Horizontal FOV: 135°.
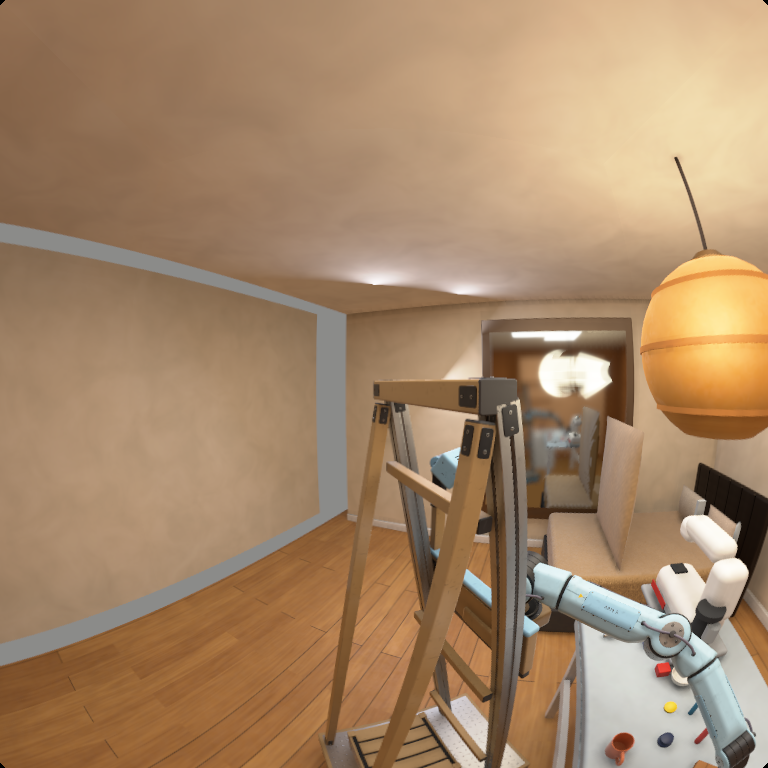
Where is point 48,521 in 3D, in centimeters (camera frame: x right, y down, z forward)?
(-220.6, 90.4, 117.1)

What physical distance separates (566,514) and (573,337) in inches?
66.23

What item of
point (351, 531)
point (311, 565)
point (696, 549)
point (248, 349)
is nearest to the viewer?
point (696, 549)

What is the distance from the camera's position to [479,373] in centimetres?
317.5

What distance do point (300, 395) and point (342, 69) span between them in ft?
11.286

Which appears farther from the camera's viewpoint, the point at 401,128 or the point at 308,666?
the point at 308,666

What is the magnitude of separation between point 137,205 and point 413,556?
6.021ft

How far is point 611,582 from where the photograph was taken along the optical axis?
56.95 inches

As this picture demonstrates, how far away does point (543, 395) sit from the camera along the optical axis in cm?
284.3

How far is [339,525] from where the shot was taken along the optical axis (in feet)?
12.009

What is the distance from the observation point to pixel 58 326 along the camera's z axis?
133.8 cm

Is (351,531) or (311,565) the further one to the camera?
(351,531)

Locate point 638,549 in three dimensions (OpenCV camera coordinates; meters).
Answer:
(1.902, 1.237, 1.682)

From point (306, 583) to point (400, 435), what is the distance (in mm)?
2323

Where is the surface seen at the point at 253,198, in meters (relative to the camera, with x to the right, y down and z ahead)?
(-0.584, -0.830, 1.212)

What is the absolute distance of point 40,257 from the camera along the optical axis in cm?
113.2

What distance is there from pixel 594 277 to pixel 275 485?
3657 mm

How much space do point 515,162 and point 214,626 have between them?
3.135 m

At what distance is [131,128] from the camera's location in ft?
1.924

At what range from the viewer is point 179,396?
2.299 m

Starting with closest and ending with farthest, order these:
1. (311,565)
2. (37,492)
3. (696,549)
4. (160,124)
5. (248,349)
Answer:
(160,124)
(37,492)
(696,549)
(311,565)
(248,349)

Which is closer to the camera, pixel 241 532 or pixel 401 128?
pixel 401 128

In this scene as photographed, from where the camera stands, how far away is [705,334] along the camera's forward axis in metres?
0.517
